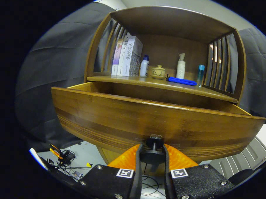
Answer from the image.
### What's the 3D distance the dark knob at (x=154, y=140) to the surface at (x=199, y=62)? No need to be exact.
616 mm

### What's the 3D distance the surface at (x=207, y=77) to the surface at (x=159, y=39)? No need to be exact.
415 mm

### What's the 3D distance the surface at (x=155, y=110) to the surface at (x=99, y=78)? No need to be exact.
251 mm

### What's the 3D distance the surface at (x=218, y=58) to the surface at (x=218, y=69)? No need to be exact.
72 mm

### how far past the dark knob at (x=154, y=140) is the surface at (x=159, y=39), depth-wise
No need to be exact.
366 mm

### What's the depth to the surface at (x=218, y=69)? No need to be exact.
295 mm

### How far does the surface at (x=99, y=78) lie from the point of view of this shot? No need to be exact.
303 mm

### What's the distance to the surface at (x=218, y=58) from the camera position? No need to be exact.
276 mm

